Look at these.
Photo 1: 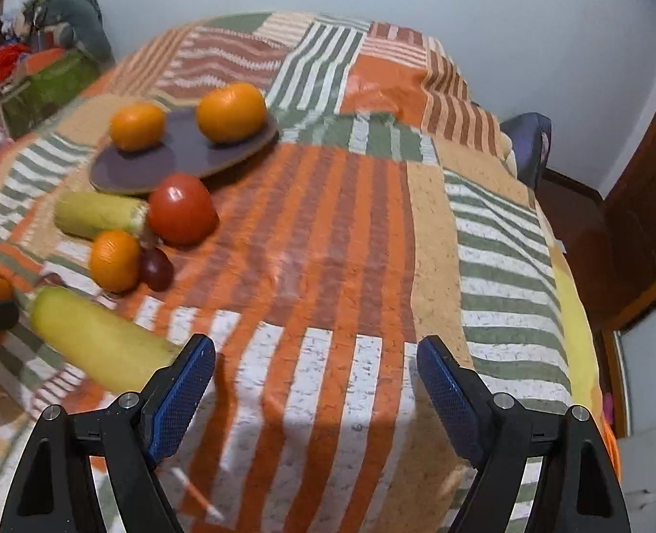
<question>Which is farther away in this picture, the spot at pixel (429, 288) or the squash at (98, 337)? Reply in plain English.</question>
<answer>I think the spot at pixel (429, 288).</answer>
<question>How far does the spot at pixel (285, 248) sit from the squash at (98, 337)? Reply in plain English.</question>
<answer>Best guess: 11.7 centimetres.</answer>
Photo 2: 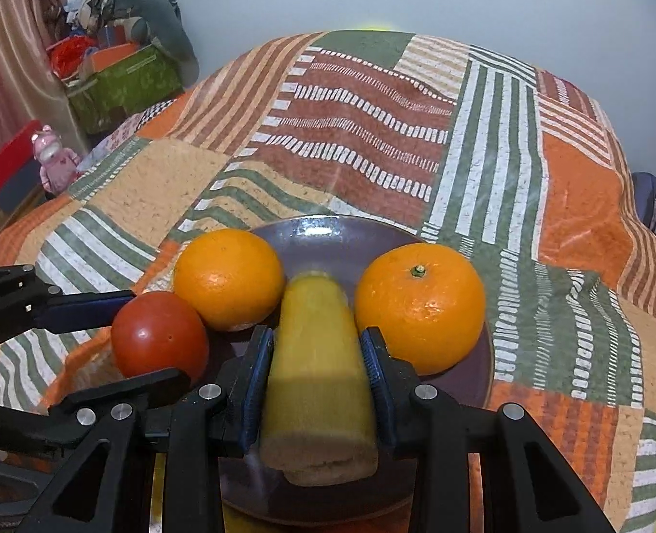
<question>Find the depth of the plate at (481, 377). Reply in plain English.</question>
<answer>I'd say 13.1 centimetres.</answer>
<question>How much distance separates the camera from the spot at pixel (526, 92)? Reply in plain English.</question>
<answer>I'd estimate 28.1 centimetres.</answer>
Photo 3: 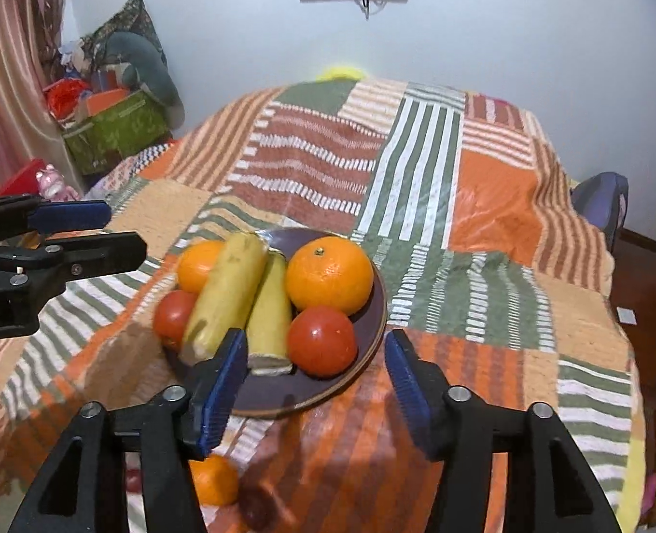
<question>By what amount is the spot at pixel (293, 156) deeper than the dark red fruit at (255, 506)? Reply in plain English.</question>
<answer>The spot at pixel (293, 156) is farther by 23.7 centimetres.</answer>
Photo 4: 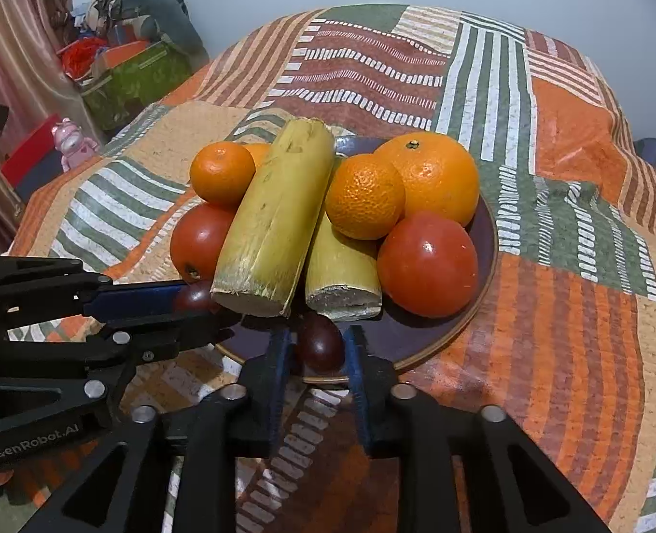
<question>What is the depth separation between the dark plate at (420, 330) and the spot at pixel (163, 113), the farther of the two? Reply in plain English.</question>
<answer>18.9 centimetres behind.</answer>
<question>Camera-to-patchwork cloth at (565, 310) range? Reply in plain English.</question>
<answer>It's roughly 12.4 centimetres from the lens.</answer>
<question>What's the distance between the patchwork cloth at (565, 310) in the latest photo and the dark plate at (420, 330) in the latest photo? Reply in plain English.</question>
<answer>About 8.9 centimetres apart.</answer>
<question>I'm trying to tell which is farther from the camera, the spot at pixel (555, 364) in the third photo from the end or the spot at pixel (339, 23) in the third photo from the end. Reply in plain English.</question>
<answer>The more distant is the spot at pixel (339, 23) in the third photo from the end.</answer>
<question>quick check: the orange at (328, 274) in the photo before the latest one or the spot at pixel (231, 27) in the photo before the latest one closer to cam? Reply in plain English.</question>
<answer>Should be the orange at (328, 274) in the photo before the latest one.</answer>
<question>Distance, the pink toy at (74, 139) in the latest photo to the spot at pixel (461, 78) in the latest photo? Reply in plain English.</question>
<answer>About 93.3 centimetres.</answer>
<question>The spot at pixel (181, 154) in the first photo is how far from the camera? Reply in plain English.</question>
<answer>It's about 24.9 centimetres away.</answer>
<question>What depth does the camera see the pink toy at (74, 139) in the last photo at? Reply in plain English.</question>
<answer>That's 56.2 centimetres.</answer>
